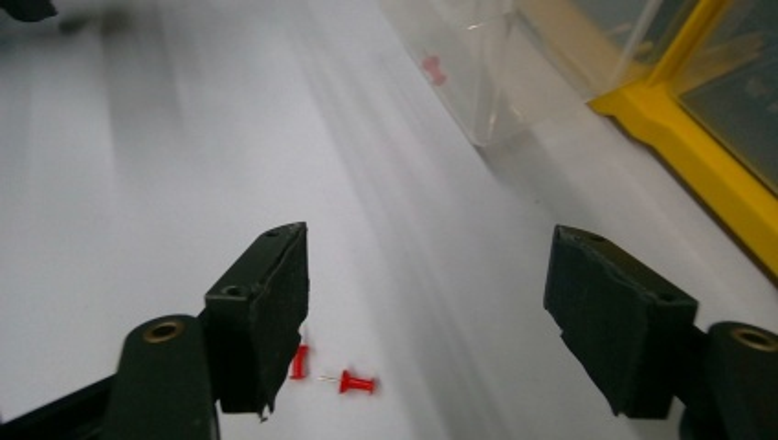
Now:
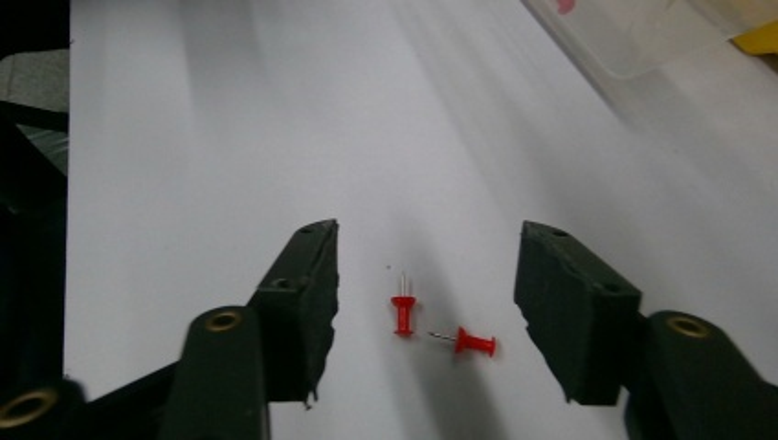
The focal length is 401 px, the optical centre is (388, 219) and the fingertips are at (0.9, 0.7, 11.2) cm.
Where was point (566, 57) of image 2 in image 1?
[451, 118]
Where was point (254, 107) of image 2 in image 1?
[173, 164]
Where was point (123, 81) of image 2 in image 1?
[46, 141]
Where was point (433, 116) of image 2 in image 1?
[334, 173]
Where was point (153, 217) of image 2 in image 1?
[74, 277]
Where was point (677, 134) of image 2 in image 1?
[540, 187]
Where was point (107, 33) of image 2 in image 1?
[31, 93]
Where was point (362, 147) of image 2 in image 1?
[270, 204]
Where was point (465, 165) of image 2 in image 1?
[358, 220]
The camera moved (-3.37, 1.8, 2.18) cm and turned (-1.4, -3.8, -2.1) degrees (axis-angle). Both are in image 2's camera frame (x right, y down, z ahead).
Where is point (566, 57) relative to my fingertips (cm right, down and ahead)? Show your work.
Match in image 1: (451, 118)
Lens distortion: small
Without the rotation = (451, 118) rotated by (1.4, 3.8, 2.1) degrees = (483, 109)
Disparity in x = 483 − 566 = -83 px
Pixels from centre = 483 − 388 = 95 px
Depth = (focal length × move right − pixels from centre × move ahead) ÷ disparity = (401 × (-3.37) − 95 × 2.18) ÷ (-83) = (-1351.37 − 207.1) ÷ (-83) = -1558.47 ÷ (-83) = 18.8 cm
Right of the camera = (x − centre x) × depth ÷ focal length = (566 − 388) × 18.8 ÷ 401 = 8.3 cm
Down from the camera = (y − centre y) × depth ÷ focal length = (57 − 219) × 18.8 ÷ 401 = -7.6 cm
Offset = (right, down, depth) − fingertips = (8.3, -7.6, 18.8) − (0.9, 0.7, 11.2) = (7.4, -8.3, 7.6) cm
Between the fingers? no
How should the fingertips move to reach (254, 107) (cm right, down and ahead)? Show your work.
Match in image 1: (173, 164)
Lens distortion: small
Without the rotation = (173, 164) rotated by (1.4, 3.8, 2.1) degrees = (208, 149)
Disparity in x = 208 − 254 = -46 px
Pixels from centre = 208 − 388 = -180 px
Depth = (focal length × move right − pixels from centre × move ahead) ÷ disparity = (401 × (-3.37) − (-180) × 2.18) ÷ (-46) = (-1351.37 − (-392.4)) ÷ (-46) = -958.97 ÷ (-46) = 20.8 cm
Right of the camera = (x − centre x) × depth ÷ focal length = (254 − 388) × 20.8 ÷ 401 = -7.0 cm
Down from the camera = (y − centre y) × depth ÷ focal length = (107 − 219) × 20.8 ÷ 401 = -5.8 cm
Offset = (right, down, depth) − fingertips = (-7.0, -5.8, 20.8) − (0.9, 0.7, 11.2) = (-7.9, -6.5, 9.6) cm
Between the fingers? no
